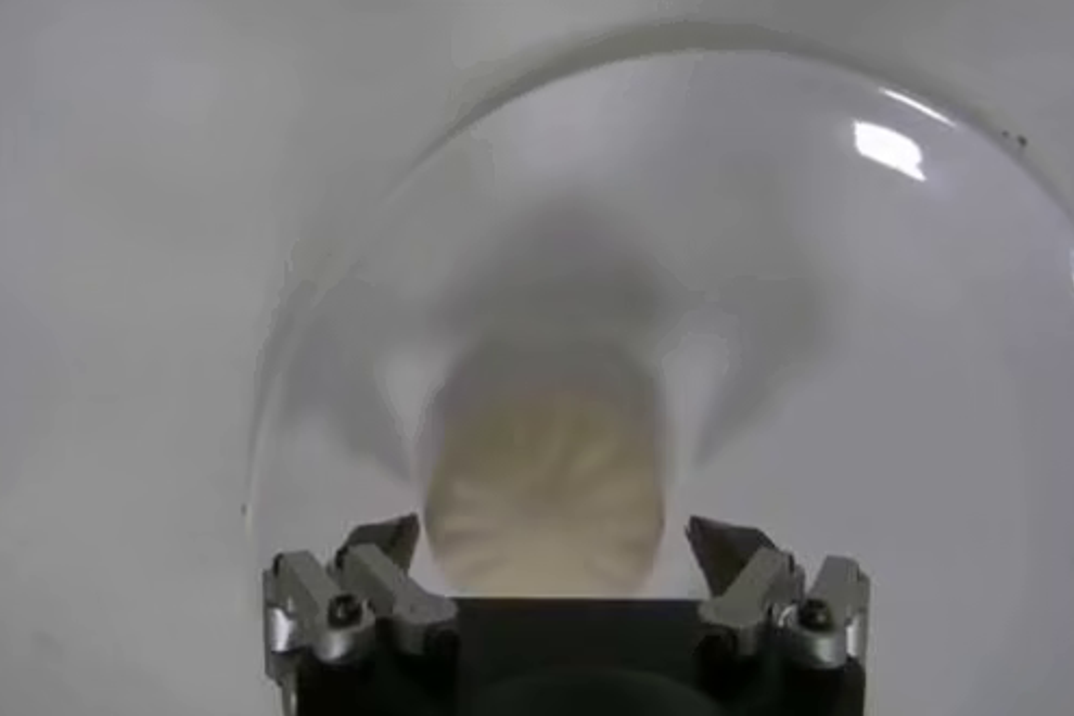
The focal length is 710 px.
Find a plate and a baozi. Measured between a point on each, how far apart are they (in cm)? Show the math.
Plate: pixel (903, 350), depth ~ 25.9 cm
Baozi: pixel (543, 471), depth ~ 24.2 cm
Offset in the image plane ~ 13.9 cm
Depth offset = 25.9 - 24.2 = 1.7 cm
Distance = sqrt(offset in the image plane**2 + depth offset**2) = sqrt(13.9**2 + 1.7**2) = 14.0 cm
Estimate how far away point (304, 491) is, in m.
0.246
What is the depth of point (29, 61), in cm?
24.7
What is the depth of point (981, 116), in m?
0.264
